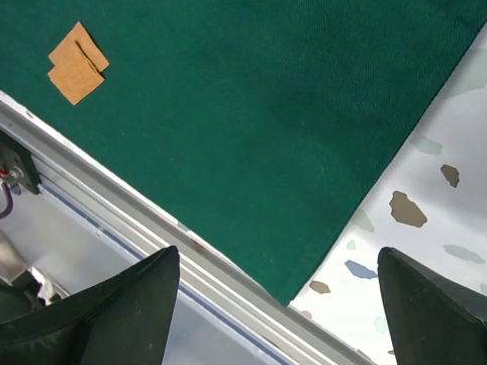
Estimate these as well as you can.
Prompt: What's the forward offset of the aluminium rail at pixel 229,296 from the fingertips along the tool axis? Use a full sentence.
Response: Along the gripper's pointing direction, the aluminium rail at pixel 229,296 lies ahead of the fingertips by 7.7 cm.

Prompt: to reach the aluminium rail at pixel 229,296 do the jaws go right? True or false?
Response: False.

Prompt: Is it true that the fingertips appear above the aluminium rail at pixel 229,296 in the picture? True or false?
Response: True.

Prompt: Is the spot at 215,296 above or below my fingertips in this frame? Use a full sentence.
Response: In the frame, the spot at 215,296 is below the fingertips.

